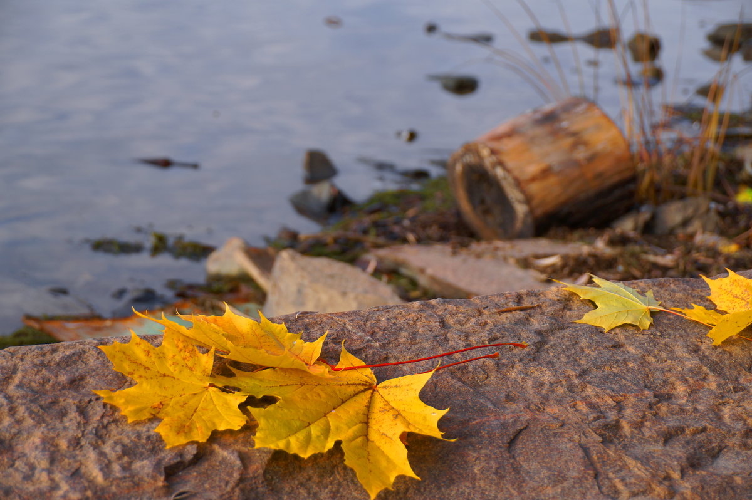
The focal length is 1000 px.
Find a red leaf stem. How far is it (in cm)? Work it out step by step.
Pixel: (428, 357)
Endpoints: (334, 371), (525, 342)
Size in pixels = sqrt((525 - 334)^2 + (371 - 342)^2) = 193 px
Actual size: about 10.9 cm
Distance = focal length * actual size / size in pixels = 1000 * 10.9 / 193 = 56.5 cm
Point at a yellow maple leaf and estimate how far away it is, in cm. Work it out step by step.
Pixel: (251, 341)
Endpoints: (141, 315), (326, 366)
Size in pixels = sqrt((326 - 141)^2 + (366 - 315)^2) = 192 px
Actual size: about 10.1 cm
Distance = focal length * actual size / size in pixels = 1000 * 10.1 / 192 = 52.6 cm
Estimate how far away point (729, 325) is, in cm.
55.4
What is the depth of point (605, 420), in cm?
52.8
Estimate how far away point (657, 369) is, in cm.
55.6
